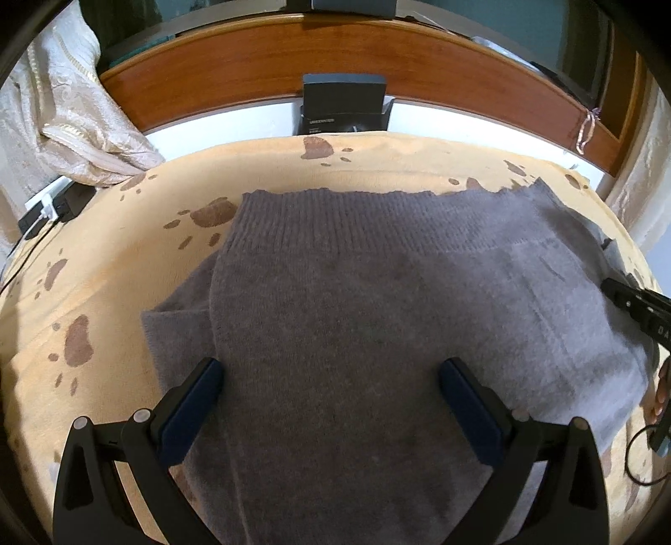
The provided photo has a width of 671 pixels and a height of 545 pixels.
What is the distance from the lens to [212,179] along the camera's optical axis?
0.729 ft

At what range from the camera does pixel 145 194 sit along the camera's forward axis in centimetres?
21.6

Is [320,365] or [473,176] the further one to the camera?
[473,176]

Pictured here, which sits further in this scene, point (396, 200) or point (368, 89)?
point (368, 89)

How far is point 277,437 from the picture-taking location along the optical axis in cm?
8.5

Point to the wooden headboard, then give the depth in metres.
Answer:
(294, 63), 0.209 metres

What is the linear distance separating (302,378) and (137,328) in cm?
11.6

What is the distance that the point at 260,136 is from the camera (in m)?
0.28

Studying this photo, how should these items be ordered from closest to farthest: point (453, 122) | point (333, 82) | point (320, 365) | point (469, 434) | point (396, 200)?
point (469, 434) → point (320, 365) → point (396, 200) → point (333, 82) → point (453, 122)

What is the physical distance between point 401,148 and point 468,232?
5.98 inches

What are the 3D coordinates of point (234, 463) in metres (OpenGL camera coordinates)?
(-0.037, -0.070, -0.077)

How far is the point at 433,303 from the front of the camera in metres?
0.13

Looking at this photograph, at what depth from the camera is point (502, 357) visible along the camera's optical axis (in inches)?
4.27

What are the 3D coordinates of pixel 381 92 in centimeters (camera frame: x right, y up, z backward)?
(5.9, 22.2, -23.5)

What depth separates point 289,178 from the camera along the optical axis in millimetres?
219

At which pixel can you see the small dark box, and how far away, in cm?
[344, 105], 24.3 cm

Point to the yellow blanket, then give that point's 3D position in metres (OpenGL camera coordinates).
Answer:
(126,260), at (-0.167, 0.019, -0.162)

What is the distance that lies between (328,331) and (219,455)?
73mm

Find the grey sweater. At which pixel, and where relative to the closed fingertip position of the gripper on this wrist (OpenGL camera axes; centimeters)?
[378,319], offset (2.2, 1.8, 1.3)

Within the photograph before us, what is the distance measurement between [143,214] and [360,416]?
25.0 cm

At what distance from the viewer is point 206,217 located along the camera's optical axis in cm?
18.7
